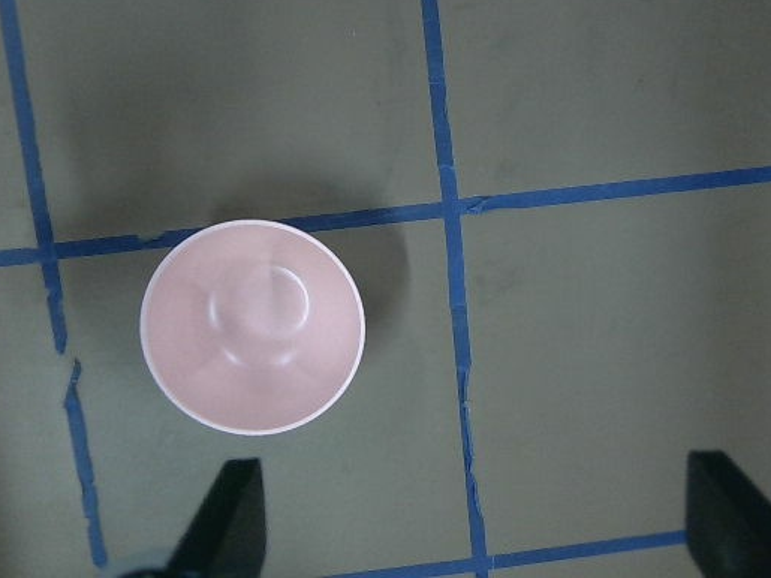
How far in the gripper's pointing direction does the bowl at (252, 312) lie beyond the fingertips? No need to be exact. 26 cm
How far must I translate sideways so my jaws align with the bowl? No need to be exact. 12 cm to the left
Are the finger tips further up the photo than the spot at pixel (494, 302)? no
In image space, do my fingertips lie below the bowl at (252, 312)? yes
